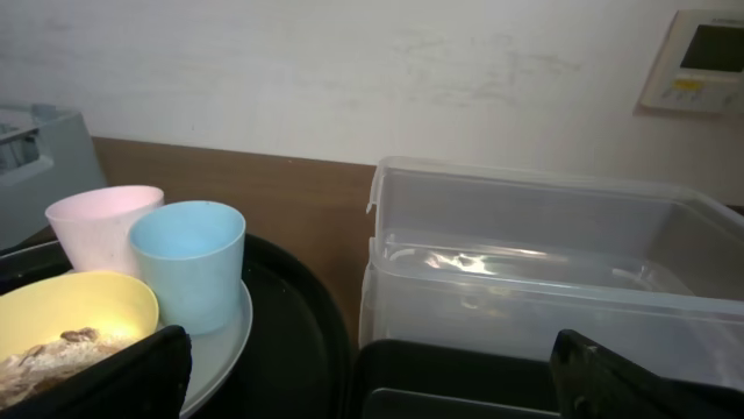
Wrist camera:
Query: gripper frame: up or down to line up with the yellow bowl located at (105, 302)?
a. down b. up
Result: a
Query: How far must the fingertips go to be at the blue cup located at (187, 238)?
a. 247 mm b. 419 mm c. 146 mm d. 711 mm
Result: a
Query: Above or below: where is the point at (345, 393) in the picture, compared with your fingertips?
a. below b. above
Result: a
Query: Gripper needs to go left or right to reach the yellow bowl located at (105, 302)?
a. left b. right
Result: a
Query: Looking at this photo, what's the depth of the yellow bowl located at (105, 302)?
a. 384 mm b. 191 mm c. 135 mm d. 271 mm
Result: d
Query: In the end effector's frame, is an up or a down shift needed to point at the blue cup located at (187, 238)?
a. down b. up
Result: a
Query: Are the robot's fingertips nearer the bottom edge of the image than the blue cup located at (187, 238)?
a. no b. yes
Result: b
